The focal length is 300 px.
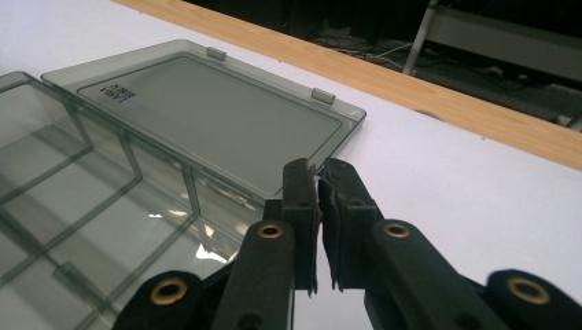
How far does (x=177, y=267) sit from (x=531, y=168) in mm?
259

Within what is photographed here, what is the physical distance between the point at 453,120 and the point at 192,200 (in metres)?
0.26

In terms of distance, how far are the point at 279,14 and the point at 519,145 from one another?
4.111 feet

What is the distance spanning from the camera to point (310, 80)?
28.7cm

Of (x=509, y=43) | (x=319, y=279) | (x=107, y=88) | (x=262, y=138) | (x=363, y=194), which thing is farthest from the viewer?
(x=509, y=43)

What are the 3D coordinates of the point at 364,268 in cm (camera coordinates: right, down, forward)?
(1.9, 2.7, 7.8)

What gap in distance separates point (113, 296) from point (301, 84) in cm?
21.7

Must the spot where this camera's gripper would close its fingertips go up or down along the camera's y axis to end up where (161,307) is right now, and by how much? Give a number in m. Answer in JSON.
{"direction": "down", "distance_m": 0.018}

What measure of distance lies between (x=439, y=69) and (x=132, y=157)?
1.82m

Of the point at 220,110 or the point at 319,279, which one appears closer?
the point at 319,279

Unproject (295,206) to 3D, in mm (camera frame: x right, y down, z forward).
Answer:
(1, 11, 76)

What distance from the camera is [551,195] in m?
0.21

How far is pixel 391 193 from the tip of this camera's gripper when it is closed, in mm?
106

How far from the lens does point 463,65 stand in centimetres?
170.0

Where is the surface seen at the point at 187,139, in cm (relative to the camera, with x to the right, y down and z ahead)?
(-7.6, -1.9, 21.9)

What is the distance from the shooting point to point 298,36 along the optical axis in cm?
153.5

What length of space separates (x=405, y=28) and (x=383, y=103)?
1758 mm

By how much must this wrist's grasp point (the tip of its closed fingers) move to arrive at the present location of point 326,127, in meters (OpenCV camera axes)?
(0.020, -0.037, 0.128)

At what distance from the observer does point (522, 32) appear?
122.4 centimetres

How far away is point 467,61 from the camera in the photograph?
66.02 inches

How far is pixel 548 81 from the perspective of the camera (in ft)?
5.18

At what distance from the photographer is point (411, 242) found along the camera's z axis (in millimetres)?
65

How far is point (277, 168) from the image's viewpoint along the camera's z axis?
8.13 inches

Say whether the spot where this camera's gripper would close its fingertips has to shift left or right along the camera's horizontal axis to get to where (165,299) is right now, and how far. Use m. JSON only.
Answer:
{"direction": "left", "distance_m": 0.032}

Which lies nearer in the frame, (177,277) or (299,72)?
(177,277)

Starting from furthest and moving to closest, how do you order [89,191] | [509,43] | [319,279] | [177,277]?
[509,43] > [89,191] > [319,279] > [177,277]

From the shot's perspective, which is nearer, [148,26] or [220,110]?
[220,110]
